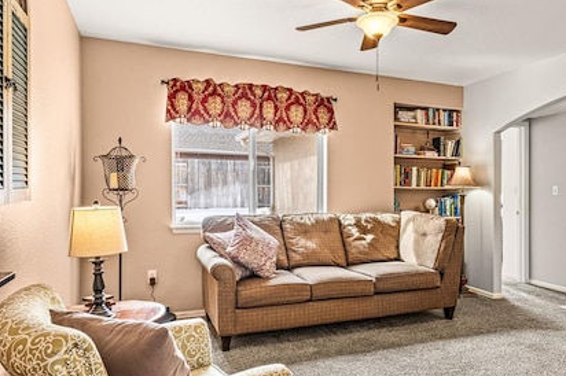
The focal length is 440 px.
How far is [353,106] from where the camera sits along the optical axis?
481cm

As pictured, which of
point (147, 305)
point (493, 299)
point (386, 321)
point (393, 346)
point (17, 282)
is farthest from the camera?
point (493, 299)

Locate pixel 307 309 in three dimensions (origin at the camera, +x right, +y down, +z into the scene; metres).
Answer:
(0.20, 0.96, 3.46)

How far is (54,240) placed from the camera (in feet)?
9.01

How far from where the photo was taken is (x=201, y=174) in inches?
172

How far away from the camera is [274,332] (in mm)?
3643

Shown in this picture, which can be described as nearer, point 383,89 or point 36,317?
point 36,317

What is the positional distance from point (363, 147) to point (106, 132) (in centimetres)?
256

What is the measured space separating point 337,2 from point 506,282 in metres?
4.35

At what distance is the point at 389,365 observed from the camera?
9.50ft

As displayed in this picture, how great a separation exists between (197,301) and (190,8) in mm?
2536

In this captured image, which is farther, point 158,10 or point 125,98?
point 125,98

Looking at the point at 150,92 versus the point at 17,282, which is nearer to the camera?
the point at 17,282

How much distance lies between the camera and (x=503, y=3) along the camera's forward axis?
292cm

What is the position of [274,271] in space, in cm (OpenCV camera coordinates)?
(-6, 67, 358)

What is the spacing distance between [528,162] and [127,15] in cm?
485

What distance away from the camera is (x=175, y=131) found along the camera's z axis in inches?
167

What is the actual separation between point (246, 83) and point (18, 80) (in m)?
2.56

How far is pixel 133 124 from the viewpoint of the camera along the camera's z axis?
13.3 feet

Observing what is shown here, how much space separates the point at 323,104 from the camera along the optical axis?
459 cm

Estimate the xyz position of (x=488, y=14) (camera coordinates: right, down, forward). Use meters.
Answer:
(1.51, -1.28, 3.13)

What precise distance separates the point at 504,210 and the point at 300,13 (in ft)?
13.7

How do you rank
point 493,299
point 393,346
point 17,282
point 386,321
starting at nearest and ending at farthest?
point 17,282
point 393,346
point 386,321
point 493,299
